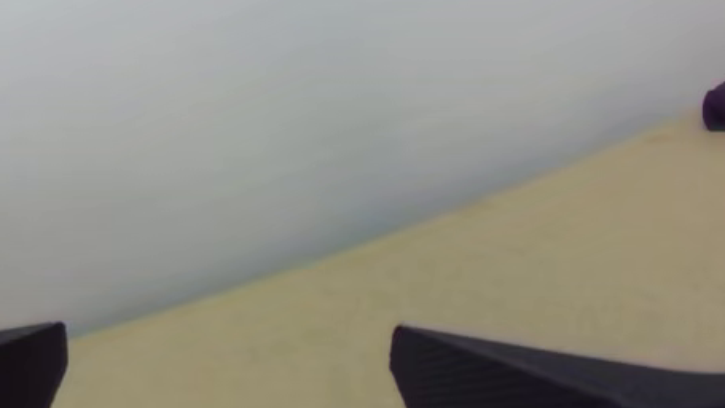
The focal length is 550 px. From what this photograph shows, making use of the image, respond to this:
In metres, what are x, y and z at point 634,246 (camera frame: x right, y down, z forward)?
(0.210, 0.031, 0.382)

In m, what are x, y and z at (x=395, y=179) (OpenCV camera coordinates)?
(0.040, -0.029, 0.655)

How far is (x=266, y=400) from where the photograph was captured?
308 millimetres

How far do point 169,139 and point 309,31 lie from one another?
192 millimetres

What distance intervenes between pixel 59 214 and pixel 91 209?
0.113 ft

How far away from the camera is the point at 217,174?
0.56 meters

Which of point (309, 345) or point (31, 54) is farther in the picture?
point (31, 54)

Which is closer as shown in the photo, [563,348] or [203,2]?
[563,348]

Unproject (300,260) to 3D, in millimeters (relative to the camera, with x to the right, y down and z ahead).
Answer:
(-66, 61, 588)

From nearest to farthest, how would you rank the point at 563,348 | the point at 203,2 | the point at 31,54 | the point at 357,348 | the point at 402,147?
the point at 563,348, the point at 357,348, the point at 31,54, the point at 203,2, the point at 402,147

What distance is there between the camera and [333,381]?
0.32m

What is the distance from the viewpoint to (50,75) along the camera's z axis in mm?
468

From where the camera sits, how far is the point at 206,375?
0.34 meters

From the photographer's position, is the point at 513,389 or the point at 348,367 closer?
the point at 513,389

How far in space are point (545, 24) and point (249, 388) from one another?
2.057 feet

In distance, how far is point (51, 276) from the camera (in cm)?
50.6

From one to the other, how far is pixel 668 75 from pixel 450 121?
0.51m

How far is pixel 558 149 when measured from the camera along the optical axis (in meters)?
0.75

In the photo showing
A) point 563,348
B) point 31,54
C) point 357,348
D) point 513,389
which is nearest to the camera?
point 513,389

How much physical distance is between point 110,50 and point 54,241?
20.8 cm

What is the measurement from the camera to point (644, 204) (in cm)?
44.1

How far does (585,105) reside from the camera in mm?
773

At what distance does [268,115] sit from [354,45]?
0.419 feet
